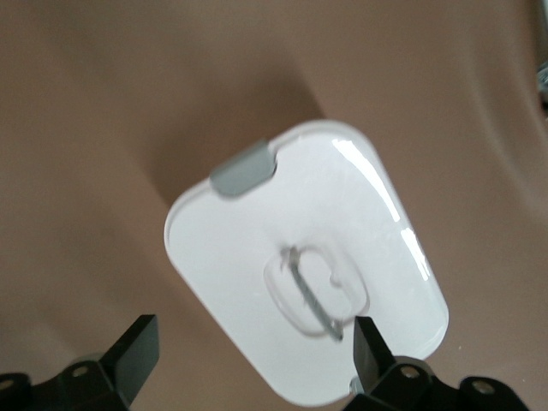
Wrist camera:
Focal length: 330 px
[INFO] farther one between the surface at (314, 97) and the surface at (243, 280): the surface at (314, 97)
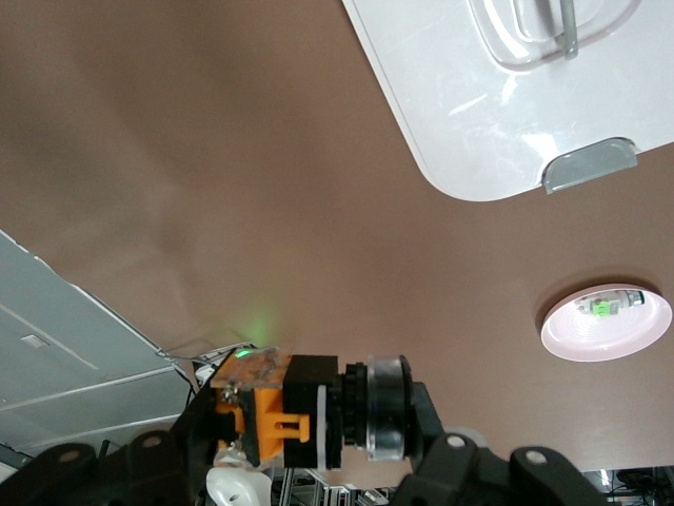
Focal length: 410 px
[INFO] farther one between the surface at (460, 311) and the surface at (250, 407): the surface at (460, 311)
